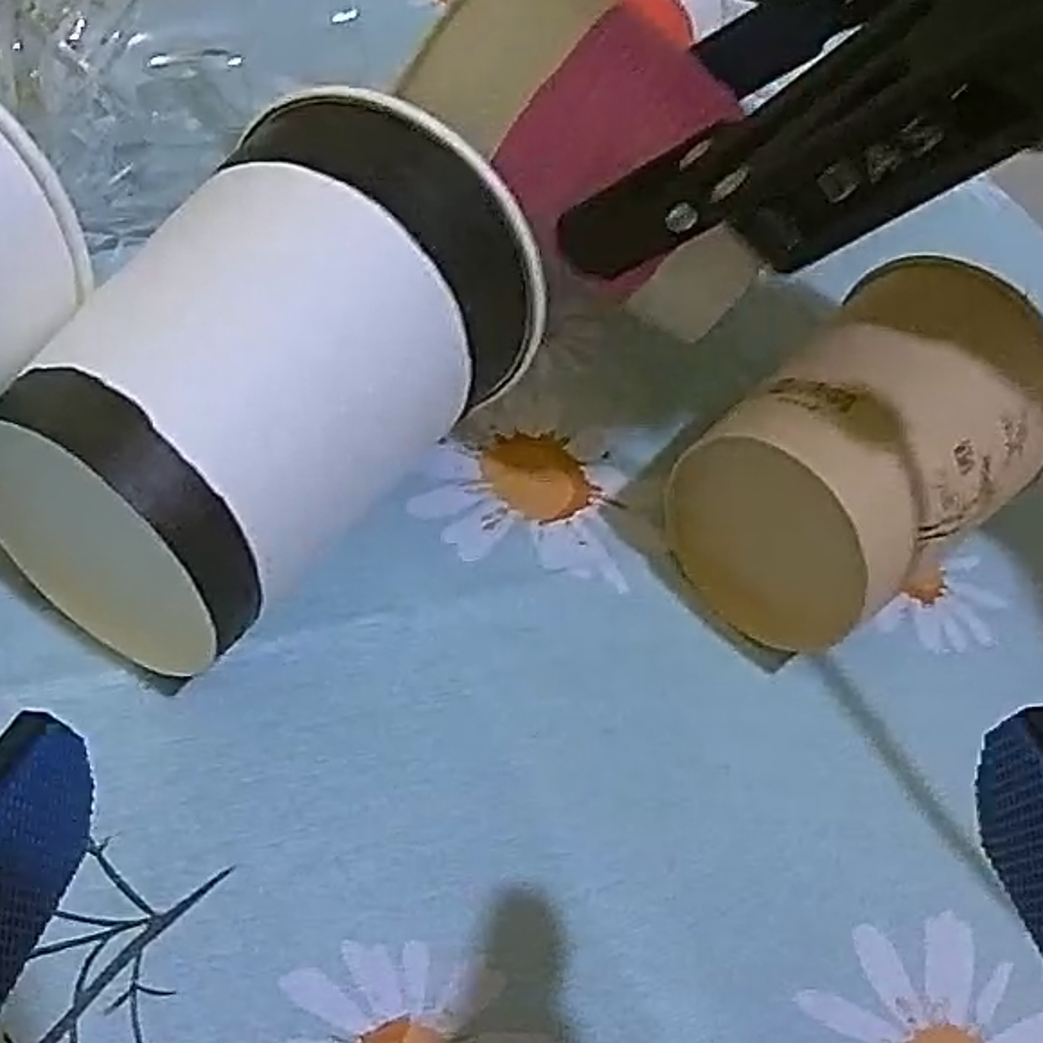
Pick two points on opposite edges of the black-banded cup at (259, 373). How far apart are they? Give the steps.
Physical size: about 5.8 cm
Opposite edges: (140, 248), (378, 498)
Size in the image = sqrt((378 - 140)^2 + (498 - 248)^2) = 345 px
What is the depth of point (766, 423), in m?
0.218
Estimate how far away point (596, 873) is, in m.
0.184
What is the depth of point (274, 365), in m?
0.165
